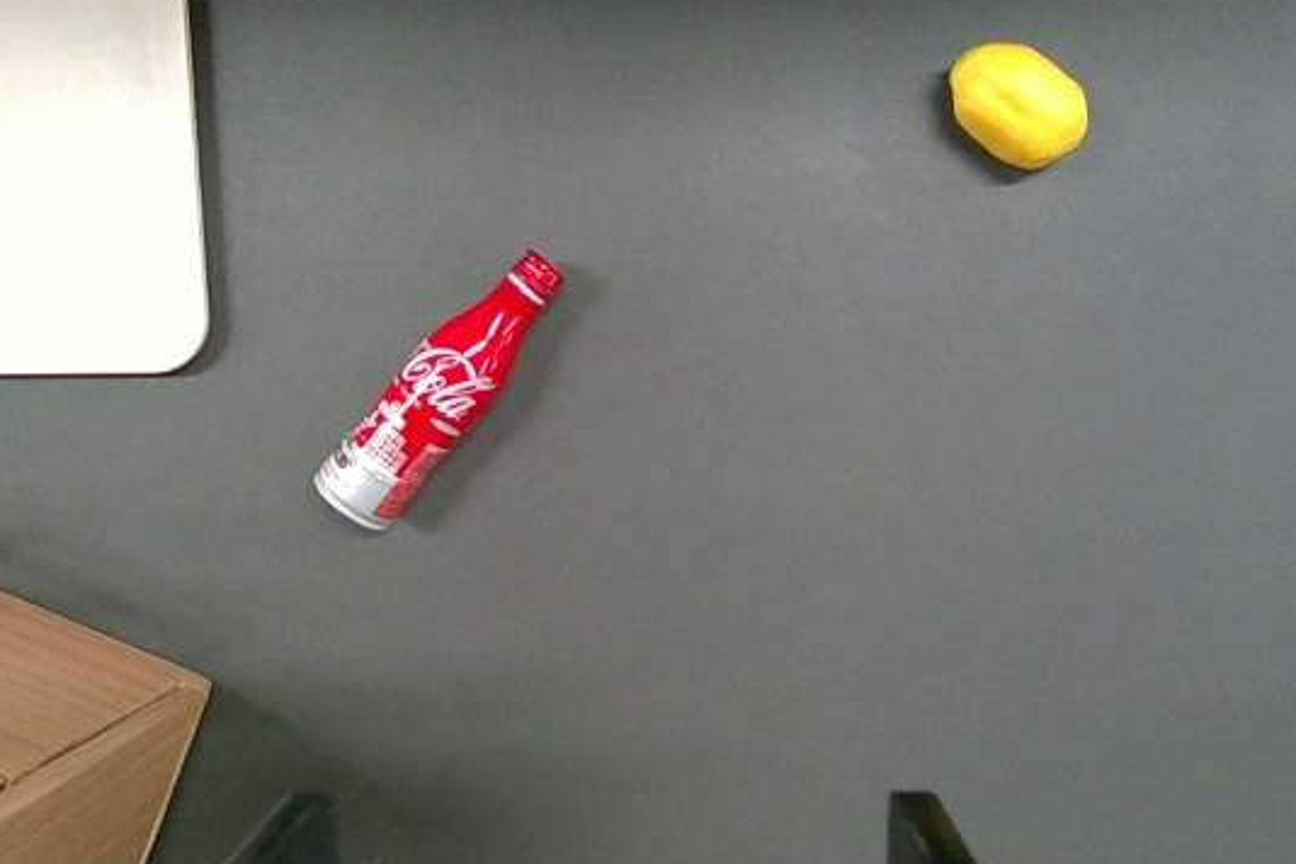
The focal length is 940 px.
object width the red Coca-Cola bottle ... 52 millimeters.
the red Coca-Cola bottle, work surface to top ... 55 millimeters.
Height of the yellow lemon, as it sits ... 46 millimeters.
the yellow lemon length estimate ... 79 millimeters.
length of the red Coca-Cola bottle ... 185 millimeters.
